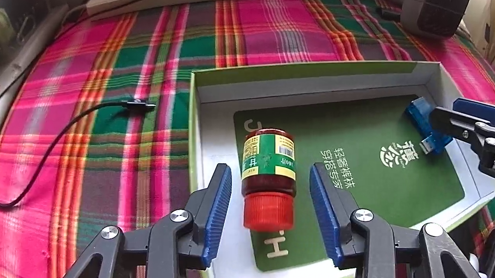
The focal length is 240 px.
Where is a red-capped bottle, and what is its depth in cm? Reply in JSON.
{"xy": [268, 169], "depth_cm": 12.5}
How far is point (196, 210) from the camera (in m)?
0.081
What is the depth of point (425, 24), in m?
0.281
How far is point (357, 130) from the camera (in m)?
0.184
